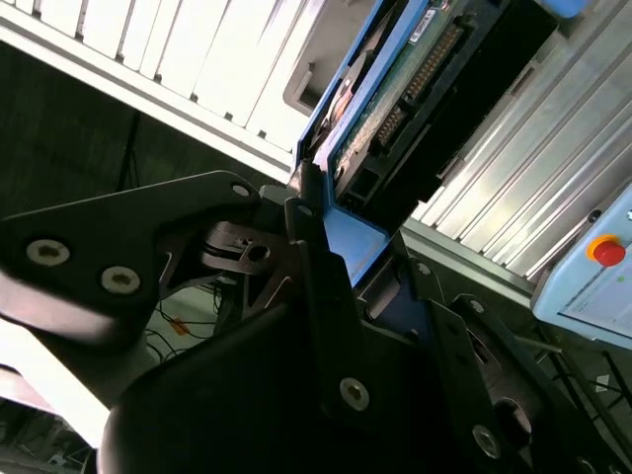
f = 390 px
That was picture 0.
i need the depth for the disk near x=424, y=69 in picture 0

4.5 inches

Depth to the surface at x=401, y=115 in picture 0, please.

4.7 inches

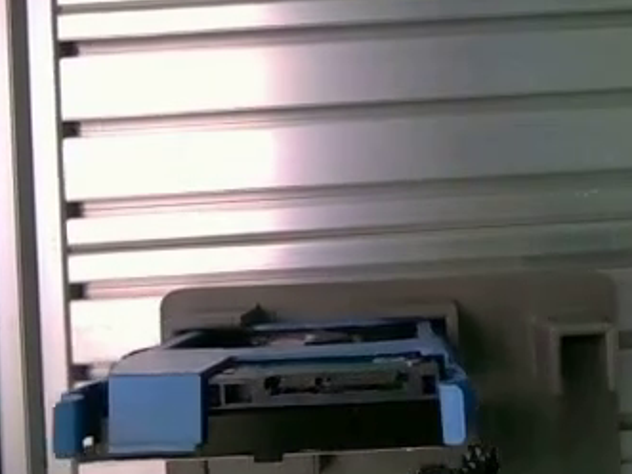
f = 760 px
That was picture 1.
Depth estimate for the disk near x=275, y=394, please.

8.6 inches

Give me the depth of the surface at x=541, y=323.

13.3 inches

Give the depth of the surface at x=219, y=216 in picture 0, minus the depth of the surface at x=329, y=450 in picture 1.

-4.7 inches

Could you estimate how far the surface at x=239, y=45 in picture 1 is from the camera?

14.8 inches

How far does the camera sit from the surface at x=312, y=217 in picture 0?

4.5 inches

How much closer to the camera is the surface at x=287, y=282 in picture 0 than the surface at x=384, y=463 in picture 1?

10.5 inches

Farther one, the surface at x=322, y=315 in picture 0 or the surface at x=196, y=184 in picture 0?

the surface at x=196, y=184 in picture 0

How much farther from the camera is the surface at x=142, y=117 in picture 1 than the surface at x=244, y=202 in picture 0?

10.9 inches

